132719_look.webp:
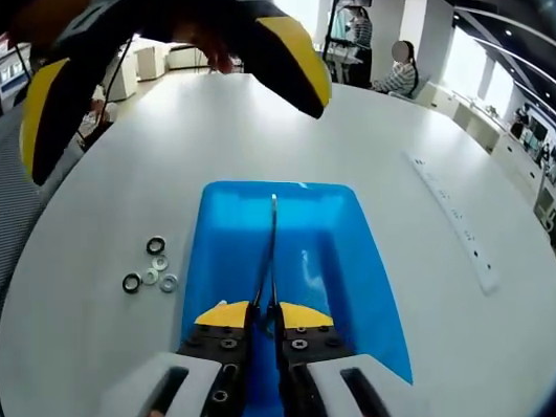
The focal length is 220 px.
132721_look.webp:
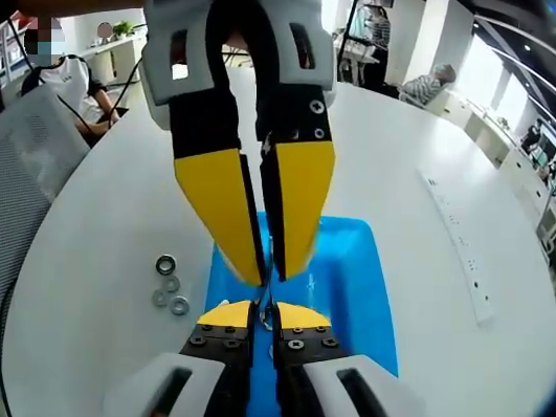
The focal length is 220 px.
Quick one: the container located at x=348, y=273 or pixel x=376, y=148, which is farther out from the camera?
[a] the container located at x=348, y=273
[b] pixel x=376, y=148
[b] pixel x=376, y=148
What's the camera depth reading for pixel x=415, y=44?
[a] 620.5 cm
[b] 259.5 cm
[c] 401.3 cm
[b] 259.5 cm
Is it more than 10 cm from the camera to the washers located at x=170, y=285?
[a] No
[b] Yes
[b] Yes
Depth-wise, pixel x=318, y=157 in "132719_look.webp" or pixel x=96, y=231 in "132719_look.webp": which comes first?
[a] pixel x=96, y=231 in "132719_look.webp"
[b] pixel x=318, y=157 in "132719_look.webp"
[a] pixel x=96, y=231 in "132719_look.webp"
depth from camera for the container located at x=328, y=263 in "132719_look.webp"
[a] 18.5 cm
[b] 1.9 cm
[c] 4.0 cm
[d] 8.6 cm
[a] 18.5 cm
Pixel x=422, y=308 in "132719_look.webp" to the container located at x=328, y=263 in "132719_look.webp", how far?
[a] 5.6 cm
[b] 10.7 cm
[b] 10.7 cm
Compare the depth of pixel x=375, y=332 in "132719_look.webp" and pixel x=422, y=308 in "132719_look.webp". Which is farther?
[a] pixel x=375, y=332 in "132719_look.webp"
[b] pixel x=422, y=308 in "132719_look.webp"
[b] pixel x=422, y=308 in "132719_look.webp"
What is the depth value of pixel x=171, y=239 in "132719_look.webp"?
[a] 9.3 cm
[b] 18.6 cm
[b] 18.6 cm
